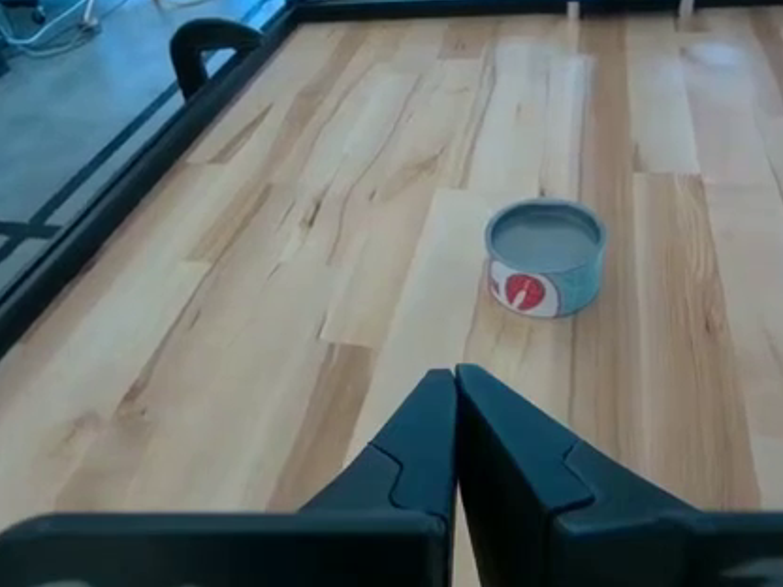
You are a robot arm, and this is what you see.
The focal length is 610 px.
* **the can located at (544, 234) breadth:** 58 mm
